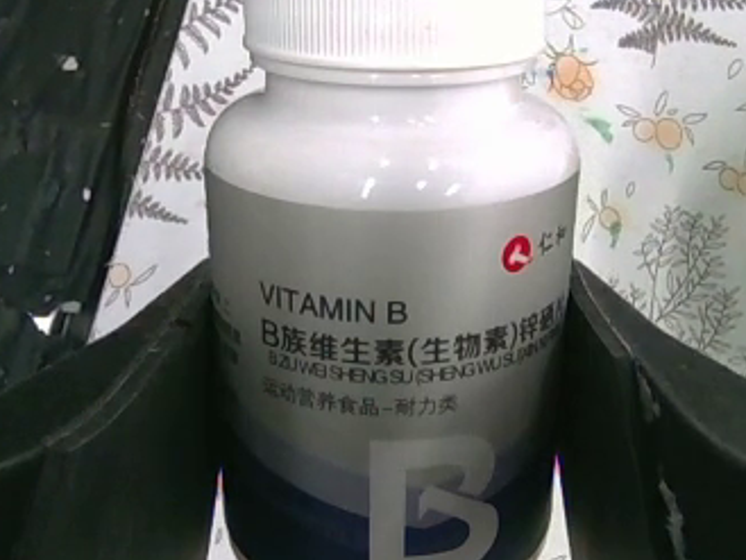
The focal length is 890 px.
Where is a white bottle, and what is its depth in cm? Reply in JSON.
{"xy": [386, 293], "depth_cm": 10.2}
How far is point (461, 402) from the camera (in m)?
0.11
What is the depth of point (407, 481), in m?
0.11
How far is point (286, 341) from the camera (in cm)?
10.7
